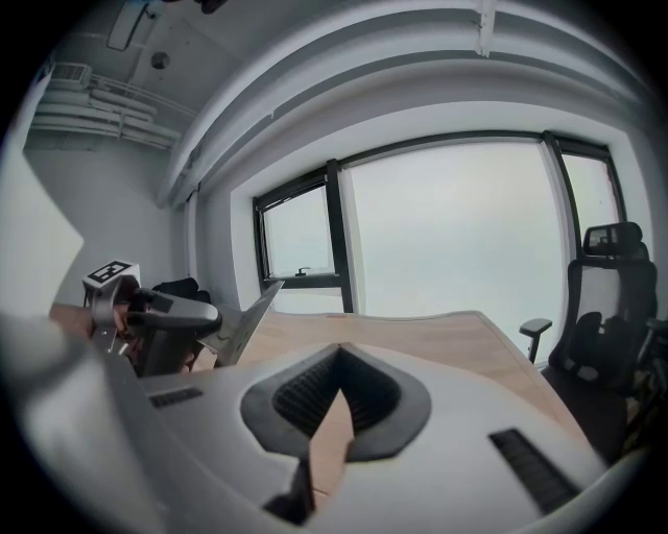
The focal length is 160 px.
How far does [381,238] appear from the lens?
3.432 feet

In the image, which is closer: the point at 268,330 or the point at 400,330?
the point at 400,330

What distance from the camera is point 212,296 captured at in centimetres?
149.9

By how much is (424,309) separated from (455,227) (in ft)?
1.84

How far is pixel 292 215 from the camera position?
1.35 metres

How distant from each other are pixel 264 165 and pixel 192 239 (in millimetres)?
1189

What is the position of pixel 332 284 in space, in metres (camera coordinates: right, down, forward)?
(-0.035, 0.145, 1.166)

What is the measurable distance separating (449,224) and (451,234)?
0.06 m

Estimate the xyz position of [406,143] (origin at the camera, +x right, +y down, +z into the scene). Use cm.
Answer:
(46.8, -82.0, 85.7)

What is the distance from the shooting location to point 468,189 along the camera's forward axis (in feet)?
2.51

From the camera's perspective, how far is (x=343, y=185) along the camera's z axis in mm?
1102

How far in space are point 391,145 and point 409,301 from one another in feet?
3.55

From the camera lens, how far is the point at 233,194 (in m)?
1.25

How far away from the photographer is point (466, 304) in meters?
0.82

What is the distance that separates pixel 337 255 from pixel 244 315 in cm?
94.7

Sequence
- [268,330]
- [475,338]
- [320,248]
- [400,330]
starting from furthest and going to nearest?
[320,248] → [268,330] → [400,330] → [475,338]

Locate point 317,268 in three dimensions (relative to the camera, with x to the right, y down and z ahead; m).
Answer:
(-0.159, 0.031, 1.284)

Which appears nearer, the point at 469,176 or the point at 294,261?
the point at 469,176

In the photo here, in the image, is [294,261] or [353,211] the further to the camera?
[294,261]

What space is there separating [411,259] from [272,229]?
125.9 centimetres

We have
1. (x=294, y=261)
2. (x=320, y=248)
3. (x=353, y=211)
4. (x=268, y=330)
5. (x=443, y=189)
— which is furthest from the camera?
(x=294, y=261)

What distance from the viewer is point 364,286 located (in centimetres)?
112.7

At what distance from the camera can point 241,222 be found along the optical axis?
133.0cm
